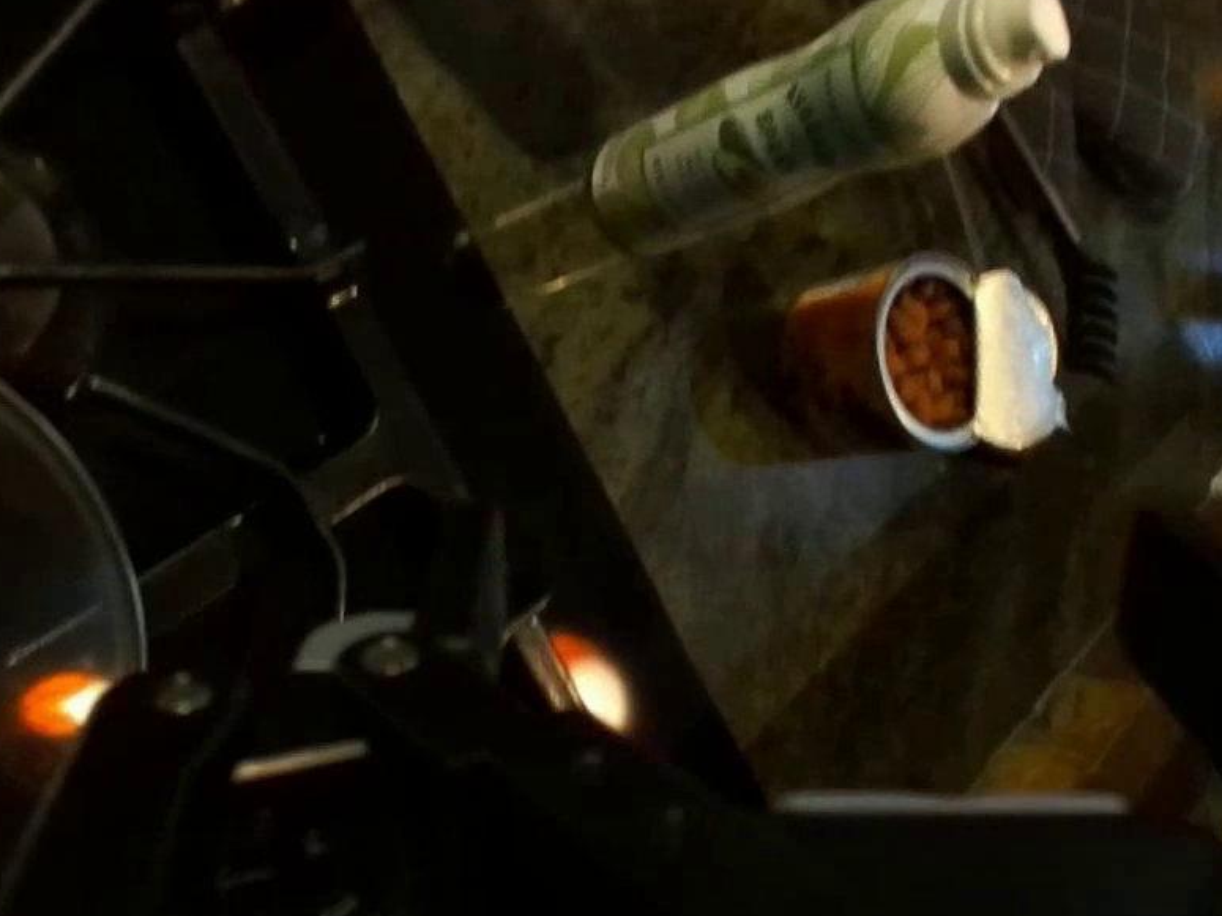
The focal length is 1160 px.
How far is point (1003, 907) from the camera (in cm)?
8.6
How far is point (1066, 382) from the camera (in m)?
0.684
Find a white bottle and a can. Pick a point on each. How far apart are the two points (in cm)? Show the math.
White bottle: at (886, 93), depth ≈ 35.8 cm
Can: at (838, 346), depth ≈ 52.0 cm
Offset in the image plane ≈ 6.9 cm
Depth offset = 52.0 - 35.8 = 16.2 cm
Total distance = sqrt(offset in the image plane^2 + depth offset^2) = sqrt(6.9^2 + 16.2^2) = 17.6 cm
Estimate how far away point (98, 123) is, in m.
0.382
